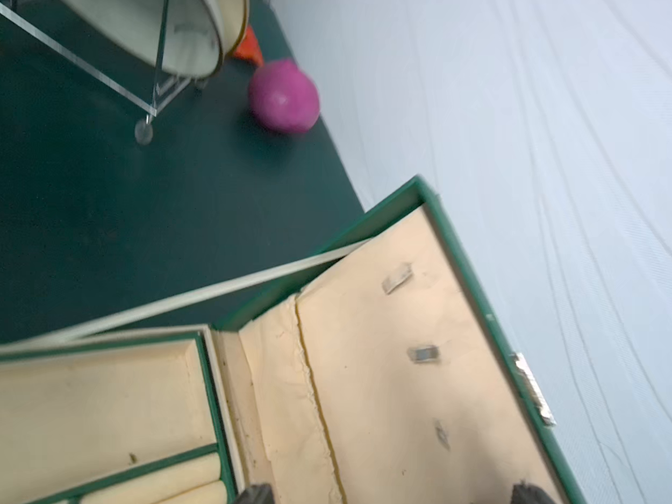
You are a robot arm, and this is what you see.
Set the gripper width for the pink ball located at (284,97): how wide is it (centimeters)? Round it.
8
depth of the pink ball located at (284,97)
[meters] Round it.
0.42
